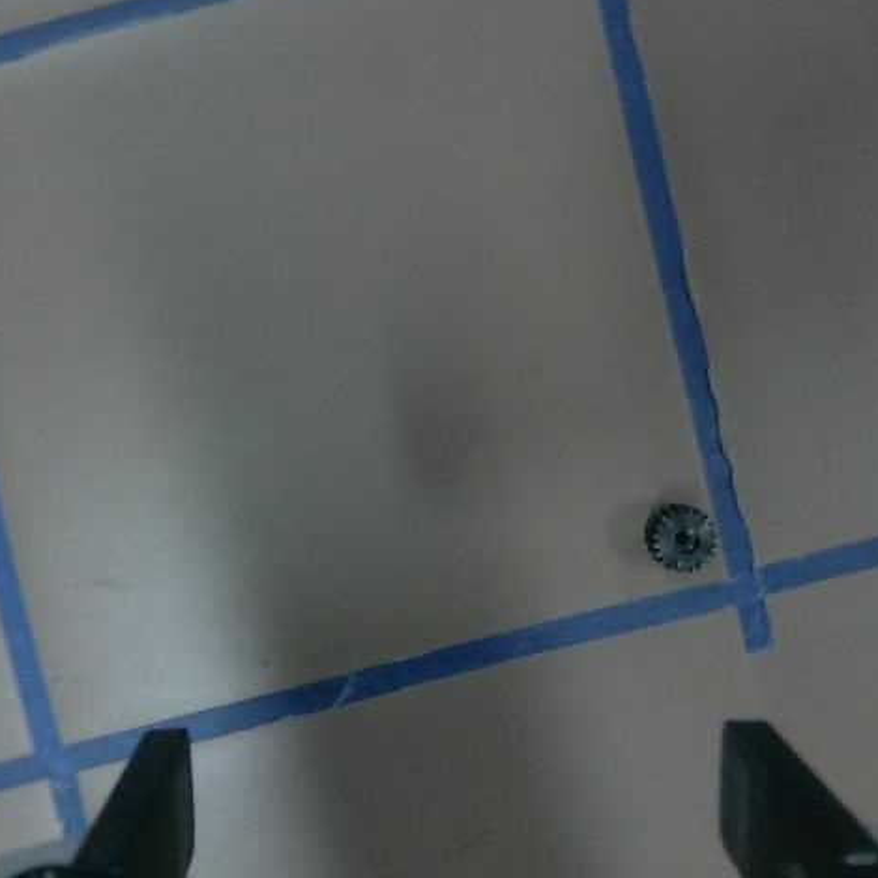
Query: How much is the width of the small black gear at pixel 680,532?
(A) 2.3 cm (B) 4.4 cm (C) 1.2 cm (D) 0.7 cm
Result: (A)
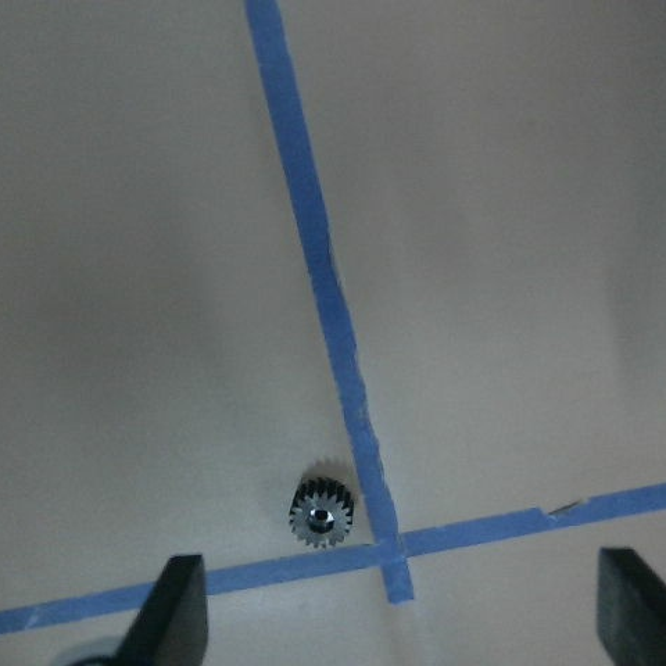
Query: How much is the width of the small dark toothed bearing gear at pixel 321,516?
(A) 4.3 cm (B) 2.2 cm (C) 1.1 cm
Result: (B)
